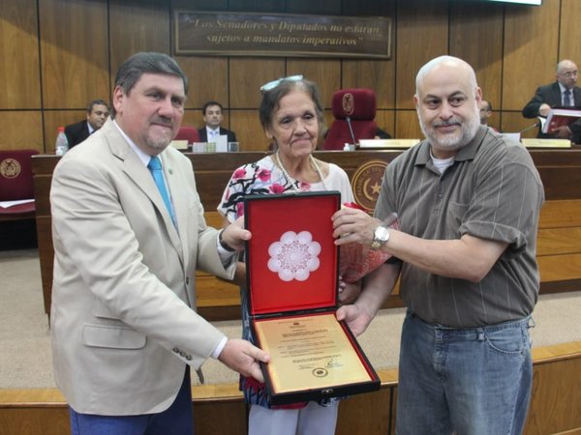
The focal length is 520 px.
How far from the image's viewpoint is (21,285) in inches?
144

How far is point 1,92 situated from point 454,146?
535cm

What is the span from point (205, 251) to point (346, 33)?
5285 mm

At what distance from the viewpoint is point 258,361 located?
1.19 m

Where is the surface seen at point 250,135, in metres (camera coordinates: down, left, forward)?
(-0.98, 0.48, 6.20)

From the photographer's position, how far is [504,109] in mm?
6656

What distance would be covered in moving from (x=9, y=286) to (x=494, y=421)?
341 centimetres

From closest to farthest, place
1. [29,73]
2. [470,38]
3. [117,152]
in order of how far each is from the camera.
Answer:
[117,152]
[29,73]
[470,38]

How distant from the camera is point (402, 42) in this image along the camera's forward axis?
6.32 meters

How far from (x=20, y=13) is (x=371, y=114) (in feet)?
12.3

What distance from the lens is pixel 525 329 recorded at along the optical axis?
4.38ft

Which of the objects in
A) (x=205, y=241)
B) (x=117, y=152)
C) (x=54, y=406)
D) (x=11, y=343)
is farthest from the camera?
(x=11, y=343)

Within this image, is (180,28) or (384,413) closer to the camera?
(384,413)

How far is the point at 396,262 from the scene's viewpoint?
1.52 meters

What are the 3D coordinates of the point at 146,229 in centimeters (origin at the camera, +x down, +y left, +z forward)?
(3, 34, 122)

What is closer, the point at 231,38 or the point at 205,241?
the point at 205,241

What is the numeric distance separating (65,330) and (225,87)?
16.8 ft

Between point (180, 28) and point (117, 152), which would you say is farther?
point (180, 28)

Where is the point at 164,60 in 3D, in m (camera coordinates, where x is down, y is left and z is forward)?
(-0.37, 0.30, 1.24)

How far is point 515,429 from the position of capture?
4.74ft

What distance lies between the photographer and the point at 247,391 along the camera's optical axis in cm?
139

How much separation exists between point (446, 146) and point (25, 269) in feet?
12.7

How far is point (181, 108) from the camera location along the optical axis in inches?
51.5
